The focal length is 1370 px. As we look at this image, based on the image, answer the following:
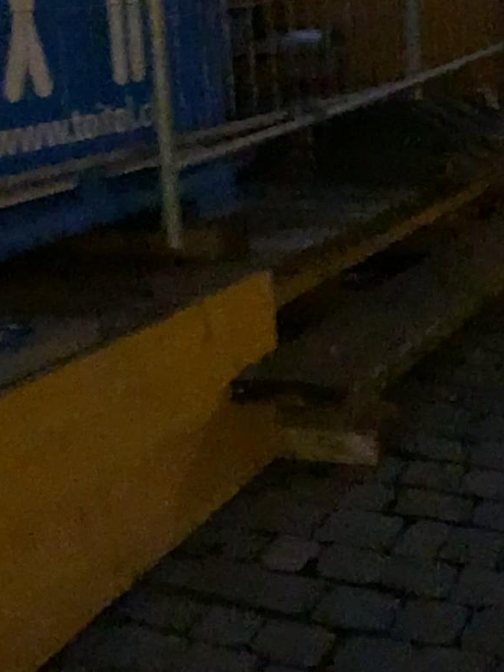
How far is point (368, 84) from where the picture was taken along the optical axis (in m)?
3.66

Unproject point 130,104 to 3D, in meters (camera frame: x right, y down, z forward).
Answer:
(-0.25, -0.47, 2.81)

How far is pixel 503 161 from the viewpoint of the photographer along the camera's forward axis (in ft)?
14.0

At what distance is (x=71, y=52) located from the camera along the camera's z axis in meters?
2.63

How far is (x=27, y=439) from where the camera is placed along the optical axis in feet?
7.75

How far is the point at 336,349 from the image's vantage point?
3026mm

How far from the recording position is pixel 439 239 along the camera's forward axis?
152 inches

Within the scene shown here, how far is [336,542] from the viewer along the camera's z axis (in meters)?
2.74

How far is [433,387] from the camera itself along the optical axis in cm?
322

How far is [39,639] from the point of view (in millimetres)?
2432
